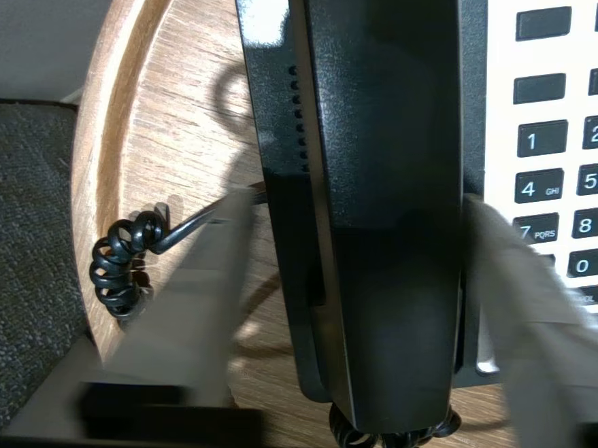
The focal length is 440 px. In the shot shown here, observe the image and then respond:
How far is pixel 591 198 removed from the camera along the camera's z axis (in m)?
0.13

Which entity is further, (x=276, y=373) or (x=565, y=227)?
(x=276, y=373)

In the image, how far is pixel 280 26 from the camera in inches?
4.91

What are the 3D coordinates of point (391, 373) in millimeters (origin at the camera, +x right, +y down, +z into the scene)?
(28, 45, 132)

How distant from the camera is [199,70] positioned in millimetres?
178

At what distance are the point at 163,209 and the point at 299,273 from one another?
7.6 cm

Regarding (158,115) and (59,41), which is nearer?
(158,115)

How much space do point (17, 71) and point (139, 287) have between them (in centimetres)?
36.5

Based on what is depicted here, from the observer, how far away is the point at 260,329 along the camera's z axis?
8.30 inches

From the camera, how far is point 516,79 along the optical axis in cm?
12.1

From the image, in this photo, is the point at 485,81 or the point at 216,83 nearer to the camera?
the point at 485,81

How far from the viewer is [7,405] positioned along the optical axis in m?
0.35

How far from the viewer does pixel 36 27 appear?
0.39 m

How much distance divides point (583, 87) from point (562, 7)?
23 mm

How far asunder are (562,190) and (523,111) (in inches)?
1.14

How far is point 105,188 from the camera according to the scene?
190 mm

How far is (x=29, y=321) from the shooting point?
1.320 feet

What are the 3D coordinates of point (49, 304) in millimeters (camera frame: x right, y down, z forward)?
(-237, 77, 435)

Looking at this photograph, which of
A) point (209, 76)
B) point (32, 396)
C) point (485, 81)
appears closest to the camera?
point (485, 81)

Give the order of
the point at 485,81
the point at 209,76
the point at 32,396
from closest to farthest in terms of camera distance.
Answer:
1. the point at 485,81
2. the point at 209,76
3. the point at 32,396

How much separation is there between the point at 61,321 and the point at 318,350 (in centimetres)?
36.8

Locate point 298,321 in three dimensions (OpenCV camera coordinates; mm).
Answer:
(0, 35, 161)

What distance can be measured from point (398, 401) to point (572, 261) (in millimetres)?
73
